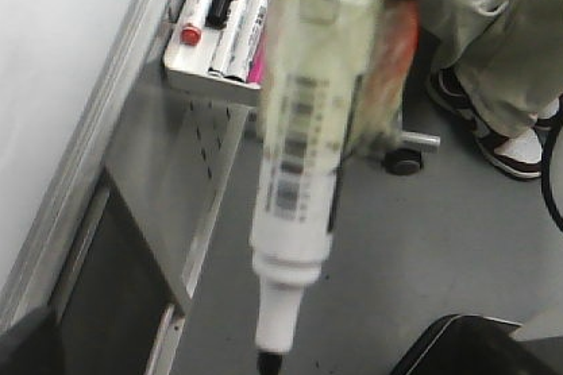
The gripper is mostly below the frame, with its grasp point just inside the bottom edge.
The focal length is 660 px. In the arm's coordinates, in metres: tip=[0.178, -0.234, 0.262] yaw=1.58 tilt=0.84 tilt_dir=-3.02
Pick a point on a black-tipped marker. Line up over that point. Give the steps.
Black-tipped marker: pixel (270, 362)
Where the gripper would land: (257, 364)
Offset right in the image ≈ 0.002 m
Offset up in the image ≈ 0.002 m
Image right, in the arm's axes = (cos(yaw), sin(yaw)) = (cos(1.58), sin(1.58)) = (-0.009, 1.000)
Image up, in the arm's axes = (-sin(yaw), cos(yaw)) = (-1.000, -0.009)
Move = offset right * image right + offset up * image up = 0.002 * (-0.009, 1.000) + 0.002 * (-1.000, -0.009) = (-0.002, 0.002) m
Goal = tip + move = (0.178, -0.234) + (-0.002, 0.002) = (0.176, -0.232) m
Distance to move = sqrt((-0.002)^2 + 0.002^2) = 0.003 m
Lined up before the move (within 0.02 m)? 0.003 < 0.02, so yes
